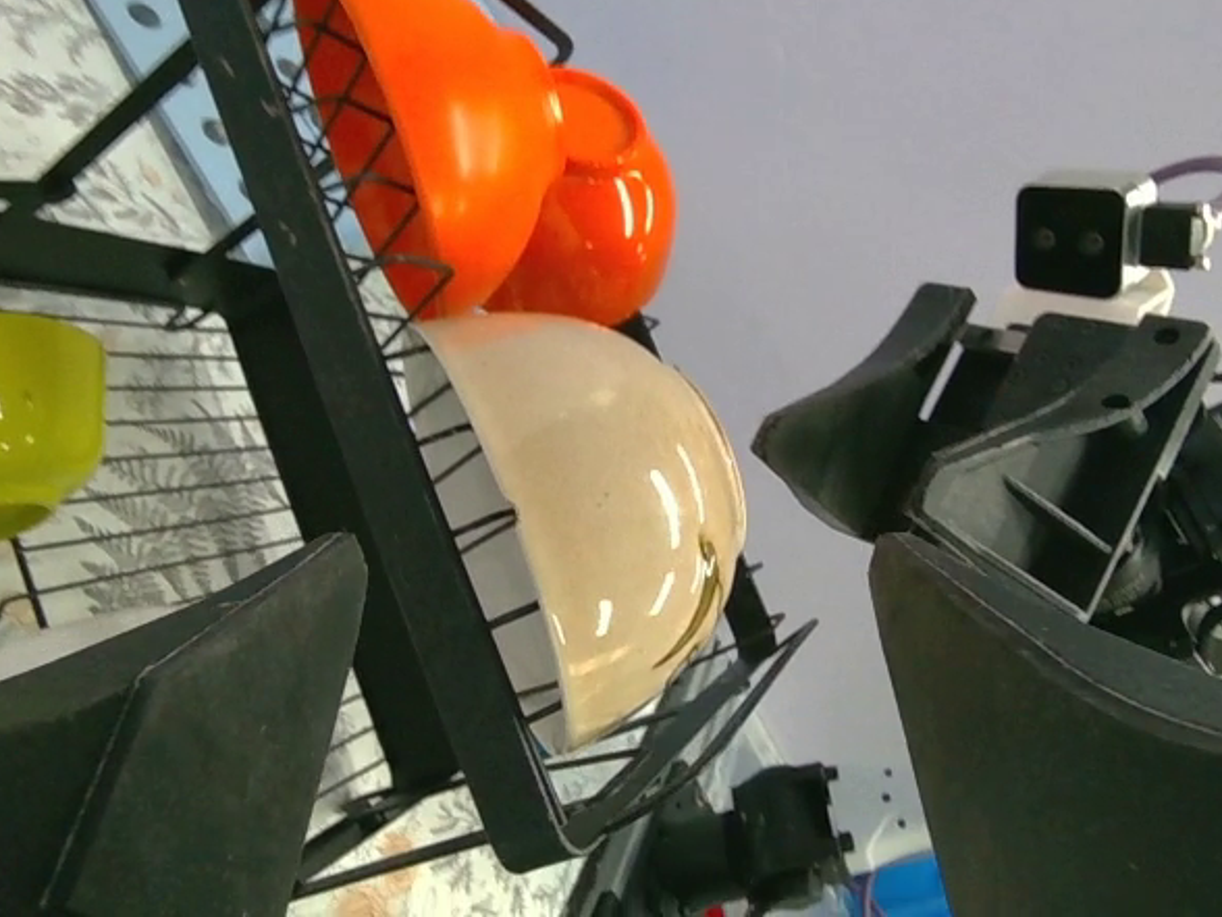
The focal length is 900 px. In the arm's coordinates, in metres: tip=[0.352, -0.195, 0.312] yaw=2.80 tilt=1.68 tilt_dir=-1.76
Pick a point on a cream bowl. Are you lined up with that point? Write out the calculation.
Cream bowl: pixel (612, 512)
Where the gripper would land if lowered straight down: left of the picture
Gap right in the picture ≈ 0.020 m
Gap up in the picture ≈ 0.031 m
Picture right, in the arm's axes = (cos(yaw), sin(yaw)) = (cos(2.80), sin(2.80)) = (-0.942, 0.335)
Picture up, in the arm's axes = (-sin(yaw), cos(yaw)) = (-0.335, -0.942)
Move = gap right · picture right + gap up · picture up = 0.020 · (-0.942, 0.335) + 0.031 · (-0.335, -0.942) = (-0.029, -0.023) m
Target = tip + move = (0.352, -0.195) + (-0.029, -0.023) = (0.323, -0.218) m
Length of the move = √((-0.029)² + (-0.023)²) = 0.037 m
Lined up (within 0.02 m)? 0.037 ≥ 0.02, so no
